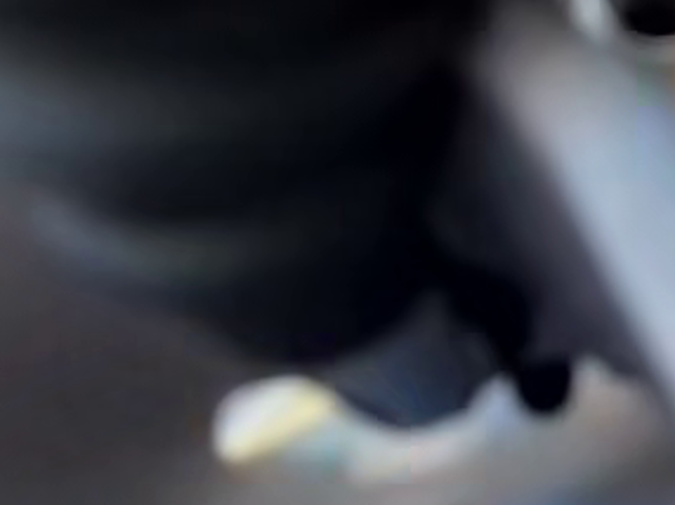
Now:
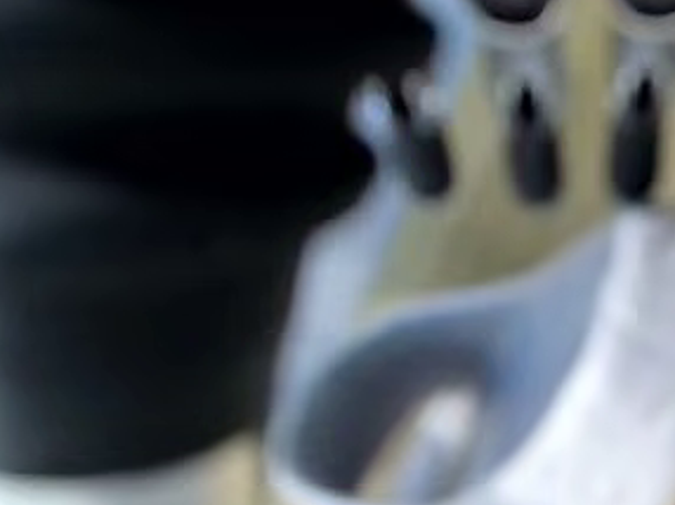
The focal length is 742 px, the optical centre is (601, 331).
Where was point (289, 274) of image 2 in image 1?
on the gripper
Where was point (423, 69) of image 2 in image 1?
on the gripper
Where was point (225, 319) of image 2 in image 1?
on the gripper
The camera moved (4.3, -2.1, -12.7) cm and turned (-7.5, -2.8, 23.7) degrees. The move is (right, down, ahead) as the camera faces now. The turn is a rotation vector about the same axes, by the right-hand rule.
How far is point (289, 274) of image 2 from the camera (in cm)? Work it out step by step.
Match in image 1: it moves with the camera, so can't triangulate
Depth by eye ≈ 7.4 cm
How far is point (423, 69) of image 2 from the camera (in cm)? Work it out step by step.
Match in image 1: it moves with the camera, so can't triangulate
Depth by eye ≈ 6.8 cm
